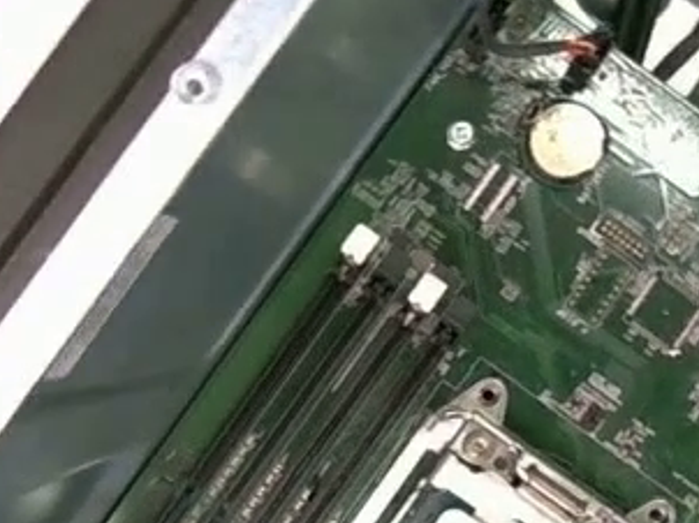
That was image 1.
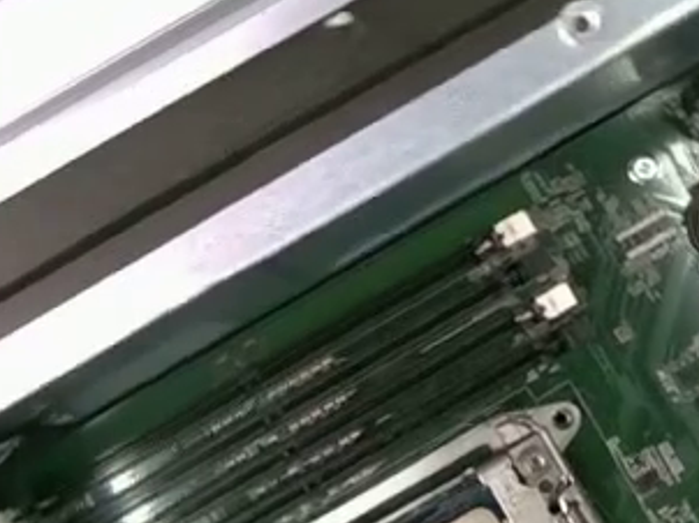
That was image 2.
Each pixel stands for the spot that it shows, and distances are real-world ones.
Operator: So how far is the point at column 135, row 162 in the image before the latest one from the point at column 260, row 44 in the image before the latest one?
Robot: approx. 0.018 m
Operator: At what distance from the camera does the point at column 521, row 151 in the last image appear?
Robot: approx. 0.230 m
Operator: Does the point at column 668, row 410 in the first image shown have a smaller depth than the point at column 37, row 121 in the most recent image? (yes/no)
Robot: yes
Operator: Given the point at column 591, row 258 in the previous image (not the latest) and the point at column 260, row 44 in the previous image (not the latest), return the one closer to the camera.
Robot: the point at column 260, row 44 in the previous image (not the latest)
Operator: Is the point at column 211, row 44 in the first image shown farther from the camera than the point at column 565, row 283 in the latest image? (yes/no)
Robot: no
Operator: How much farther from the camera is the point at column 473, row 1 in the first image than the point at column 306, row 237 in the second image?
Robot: 0.145 m
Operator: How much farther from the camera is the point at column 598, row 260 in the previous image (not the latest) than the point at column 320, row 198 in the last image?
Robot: 0.146 m
